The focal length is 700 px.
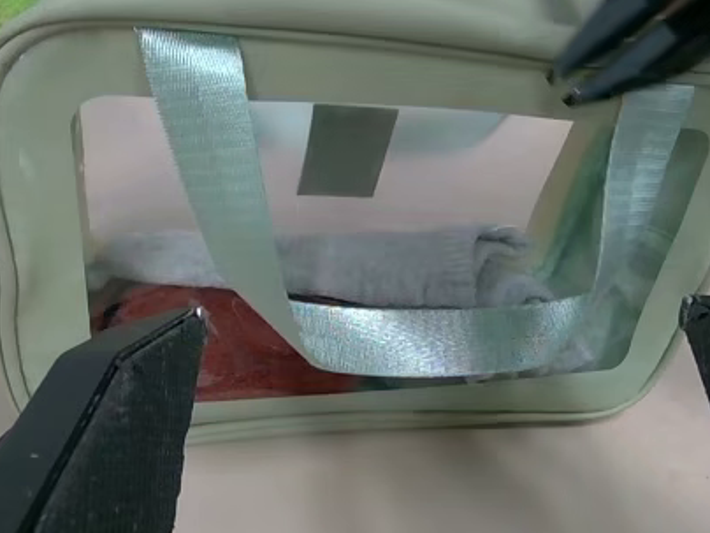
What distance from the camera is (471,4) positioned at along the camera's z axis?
19.9 centimetres

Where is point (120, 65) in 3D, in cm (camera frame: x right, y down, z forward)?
(-5.8, -5.0, 17.6)

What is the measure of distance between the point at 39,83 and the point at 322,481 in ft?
0.50

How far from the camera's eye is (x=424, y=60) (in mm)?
186

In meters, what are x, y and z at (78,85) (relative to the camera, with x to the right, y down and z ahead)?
(-0.069, -0.045, 0.176)

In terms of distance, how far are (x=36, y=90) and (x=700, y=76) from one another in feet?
0.62

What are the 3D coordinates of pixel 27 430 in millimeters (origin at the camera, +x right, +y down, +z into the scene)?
(-32, 16, 68)

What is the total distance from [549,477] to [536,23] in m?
0.16

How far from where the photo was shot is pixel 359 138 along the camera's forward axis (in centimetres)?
28.6

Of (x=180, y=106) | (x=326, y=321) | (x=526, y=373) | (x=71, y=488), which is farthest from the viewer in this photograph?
(x=526, y=373)

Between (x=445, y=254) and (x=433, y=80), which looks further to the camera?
(x=445, y=254)

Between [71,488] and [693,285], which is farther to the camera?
[693,285]

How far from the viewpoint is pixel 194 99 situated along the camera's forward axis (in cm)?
17.9

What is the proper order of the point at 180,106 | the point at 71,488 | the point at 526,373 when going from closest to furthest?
the point at 71,488 < the point at 180,106 < the point at 526,373

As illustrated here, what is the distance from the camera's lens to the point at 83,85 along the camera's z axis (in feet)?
0.58

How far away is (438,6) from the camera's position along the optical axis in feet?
0.61

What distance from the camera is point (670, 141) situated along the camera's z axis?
21.5 centimetres

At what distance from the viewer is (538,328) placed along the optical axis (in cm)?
23.8

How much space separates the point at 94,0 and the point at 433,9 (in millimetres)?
84

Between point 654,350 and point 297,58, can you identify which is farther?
point 654,350

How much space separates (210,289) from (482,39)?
0.431 feet

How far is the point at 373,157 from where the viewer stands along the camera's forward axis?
297 mm

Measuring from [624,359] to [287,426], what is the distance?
138mm
